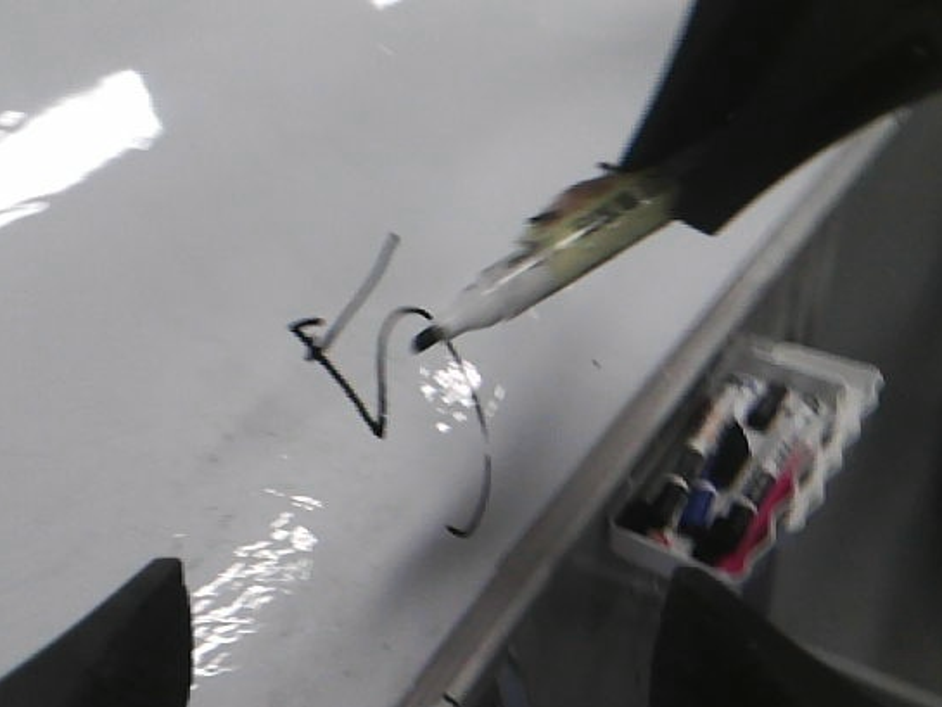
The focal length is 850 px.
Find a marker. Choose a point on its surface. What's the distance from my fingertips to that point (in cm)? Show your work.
Where the fingertips would meet: at (423, 622), depth ≈ 11.6 cm
Marker: at (600, 216), depth ≈ 22.0 cm
Forward = object depth − fingertip depth = 22.0 − 11.6 = 10.4 cm
Right of the fingertips ≈ 4.5 cm
Down from the fingertips ≈ -7.5 cm
Distance = √(forward² + right² + down²) = √(10.4² + 4.5² + (-7.5)²) = 13.6 cm
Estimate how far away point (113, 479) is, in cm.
27.5
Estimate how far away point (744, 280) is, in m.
0.450
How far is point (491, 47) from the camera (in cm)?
42.3
